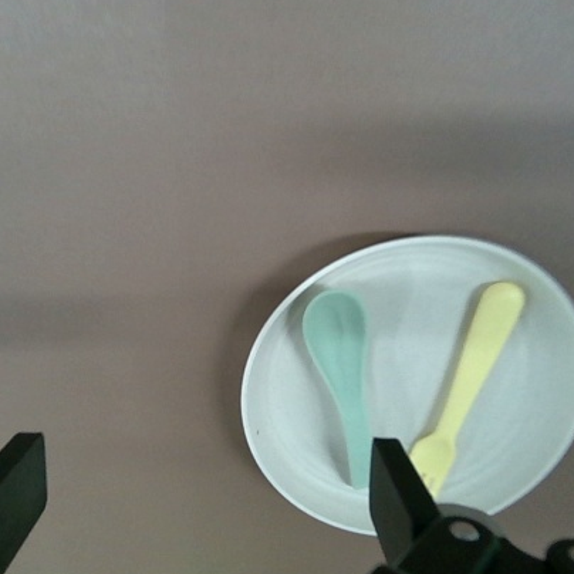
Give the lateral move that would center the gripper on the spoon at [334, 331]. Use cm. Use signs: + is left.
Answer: -6.2
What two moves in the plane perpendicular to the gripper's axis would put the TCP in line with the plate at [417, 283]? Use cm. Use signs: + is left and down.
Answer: [-11.0, -3.6]
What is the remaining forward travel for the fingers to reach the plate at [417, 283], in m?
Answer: 0.155
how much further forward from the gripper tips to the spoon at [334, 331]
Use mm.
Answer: 149
